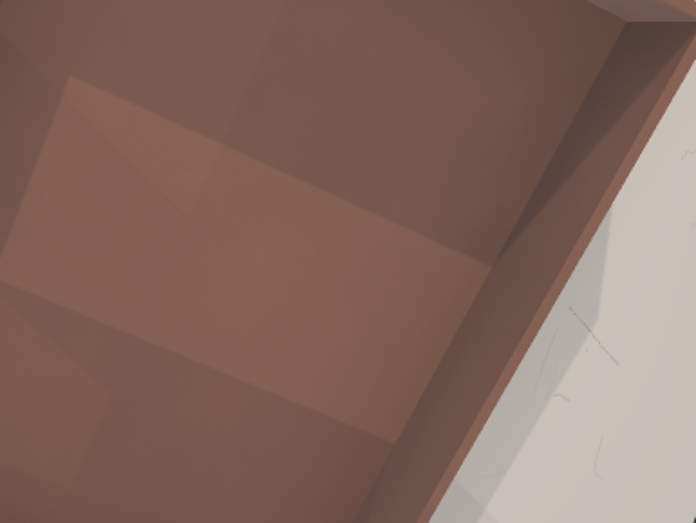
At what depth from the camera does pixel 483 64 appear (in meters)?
0.282

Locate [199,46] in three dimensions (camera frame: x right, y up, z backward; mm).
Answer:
(-47, 68, -271)

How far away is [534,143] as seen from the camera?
291mm

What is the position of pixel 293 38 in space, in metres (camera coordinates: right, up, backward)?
(-0.017, 0.070, -0.274)

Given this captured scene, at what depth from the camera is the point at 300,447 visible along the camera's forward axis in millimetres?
312

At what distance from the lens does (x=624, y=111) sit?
257 millimetres

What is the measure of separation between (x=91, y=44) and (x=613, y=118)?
160mm

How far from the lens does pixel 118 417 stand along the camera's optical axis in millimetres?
302

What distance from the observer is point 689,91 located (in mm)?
295

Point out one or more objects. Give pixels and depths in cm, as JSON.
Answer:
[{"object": "bin", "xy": [203, 239], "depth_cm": 28.8}]

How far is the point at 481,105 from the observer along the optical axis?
0.286 metres

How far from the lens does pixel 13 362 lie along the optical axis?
0.960 ft
